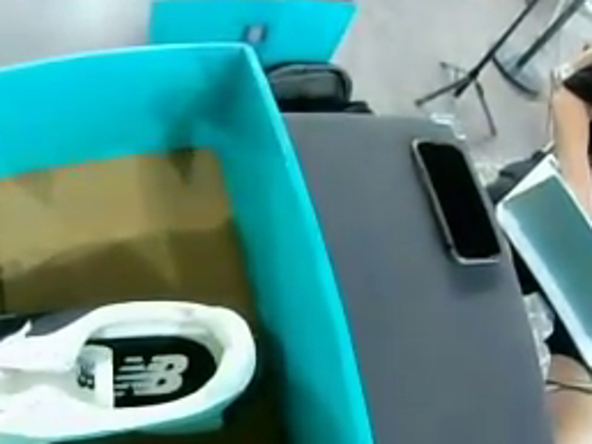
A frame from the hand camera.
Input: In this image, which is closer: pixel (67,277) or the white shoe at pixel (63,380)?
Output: the white shoe at pixel (63,380)
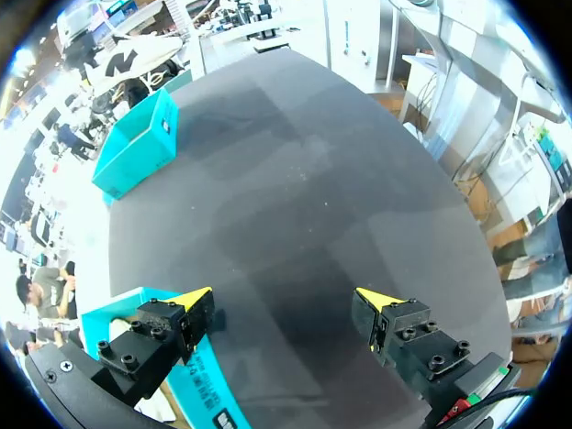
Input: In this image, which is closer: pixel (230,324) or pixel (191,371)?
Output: pixel (191,371)
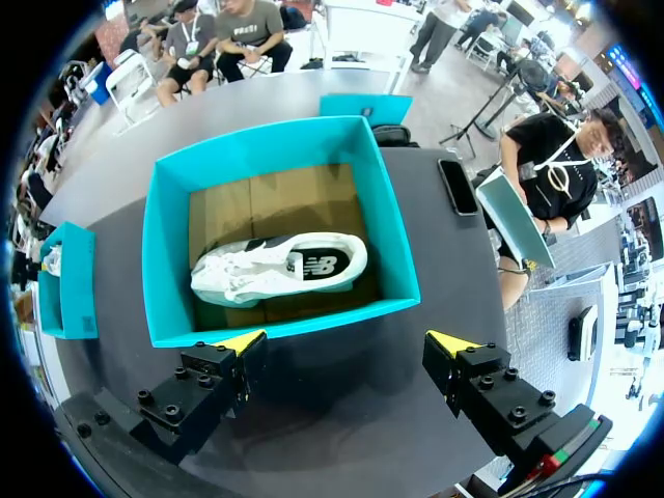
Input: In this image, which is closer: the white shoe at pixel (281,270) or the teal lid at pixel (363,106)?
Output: the white shoe
